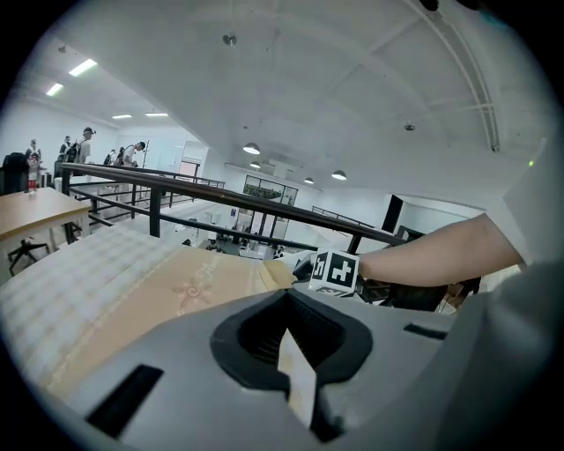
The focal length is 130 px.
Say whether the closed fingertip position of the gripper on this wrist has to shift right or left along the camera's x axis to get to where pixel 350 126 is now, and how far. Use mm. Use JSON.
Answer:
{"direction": "right", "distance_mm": 1817}

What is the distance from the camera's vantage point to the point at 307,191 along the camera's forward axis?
7.307 m

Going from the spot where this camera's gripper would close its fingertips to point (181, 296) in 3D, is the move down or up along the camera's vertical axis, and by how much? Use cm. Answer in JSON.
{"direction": "down", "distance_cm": 14.0}

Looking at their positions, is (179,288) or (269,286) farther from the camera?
(269,286)

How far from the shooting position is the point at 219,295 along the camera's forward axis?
0.335m

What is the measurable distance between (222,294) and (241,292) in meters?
0.057

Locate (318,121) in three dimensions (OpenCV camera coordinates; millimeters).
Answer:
(996, -2810, 3094)

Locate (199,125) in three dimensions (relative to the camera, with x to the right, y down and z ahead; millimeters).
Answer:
(-2175, -2576, 2729)

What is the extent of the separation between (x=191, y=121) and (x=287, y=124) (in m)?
2.668

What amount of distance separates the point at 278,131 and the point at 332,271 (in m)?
4.927

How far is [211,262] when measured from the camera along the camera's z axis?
1.539 ft

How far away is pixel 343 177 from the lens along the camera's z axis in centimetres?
433.9

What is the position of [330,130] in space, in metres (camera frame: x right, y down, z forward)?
(1.424, -2.716, 3.350)

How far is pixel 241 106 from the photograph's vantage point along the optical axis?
2923 mm

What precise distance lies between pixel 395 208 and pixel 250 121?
5910mm

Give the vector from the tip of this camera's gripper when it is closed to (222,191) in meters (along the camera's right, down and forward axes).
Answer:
(-0.335, -0.226, 0.577)

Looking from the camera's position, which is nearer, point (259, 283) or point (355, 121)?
point (259, 283)

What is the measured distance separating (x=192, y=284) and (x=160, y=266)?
5.43 inches

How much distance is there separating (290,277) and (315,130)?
441.5 cm

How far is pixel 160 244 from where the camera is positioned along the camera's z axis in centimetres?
44.6

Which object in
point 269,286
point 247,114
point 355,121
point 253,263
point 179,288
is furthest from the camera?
point 247,114

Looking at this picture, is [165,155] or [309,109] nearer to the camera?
[309,109]

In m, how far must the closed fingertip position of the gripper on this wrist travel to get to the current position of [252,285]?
0.365

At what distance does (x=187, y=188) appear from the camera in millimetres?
635

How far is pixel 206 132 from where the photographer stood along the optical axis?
10.571 feet

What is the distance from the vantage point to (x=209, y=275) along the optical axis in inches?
15.76

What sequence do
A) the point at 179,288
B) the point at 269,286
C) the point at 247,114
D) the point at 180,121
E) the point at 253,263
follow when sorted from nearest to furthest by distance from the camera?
1. the point at 179,288
2. the point at 269,286
3. the point at 253,263
4. the point at 180,121
5. the point at 247,114
